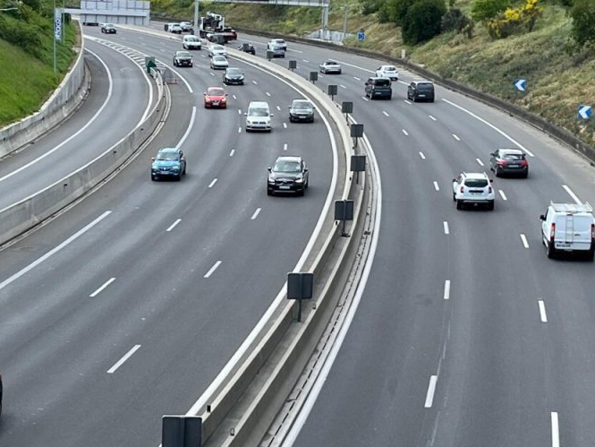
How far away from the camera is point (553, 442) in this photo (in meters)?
23.7

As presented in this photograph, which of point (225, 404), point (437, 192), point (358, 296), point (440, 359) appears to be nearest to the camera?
point (225, 404)

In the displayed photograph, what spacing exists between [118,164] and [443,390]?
1367 inches

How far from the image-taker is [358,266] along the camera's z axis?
3908 centimetres

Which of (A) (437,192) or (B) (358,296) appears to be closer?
(B) (358,296)

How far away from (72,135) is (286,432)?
49774mm

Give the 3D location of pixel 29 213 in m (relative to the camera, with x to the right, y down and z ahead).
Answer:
(-10.55, -0.38, 44.76)

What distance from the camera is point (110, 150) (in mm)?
60205

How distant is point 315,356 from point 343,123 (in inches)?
1697

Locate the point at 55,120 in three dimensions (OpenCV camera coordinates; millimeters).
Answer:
(-15962, -6798, 74984)

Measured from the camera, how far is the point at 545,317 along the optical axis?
1309 inches

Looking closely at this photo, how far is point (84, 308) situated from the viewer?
33.6 metres

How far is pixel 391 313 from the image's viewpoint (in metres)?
33.5

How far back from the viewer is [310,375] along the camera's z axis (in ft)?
91.1

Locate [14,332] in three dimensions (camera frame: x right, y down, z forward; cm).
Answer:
(-771, 298, 3099)

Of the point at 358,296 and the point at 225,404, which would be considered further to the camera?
the point at 358,296

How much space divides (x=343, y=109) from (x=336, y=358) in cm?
4552

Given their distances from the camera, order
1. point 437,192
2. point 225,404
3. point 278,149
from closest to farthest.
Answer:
point 225,404 → point 437,192 → point 278,149

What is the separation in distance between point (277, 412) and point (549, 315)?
1168 centimetres

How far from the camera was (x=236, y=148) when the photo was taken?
65460mm

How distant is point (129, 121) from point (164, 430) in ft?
195

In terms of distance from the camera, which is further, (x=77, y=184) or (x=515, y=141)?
(x=515, y=141)

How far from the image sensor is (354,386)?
27063mm
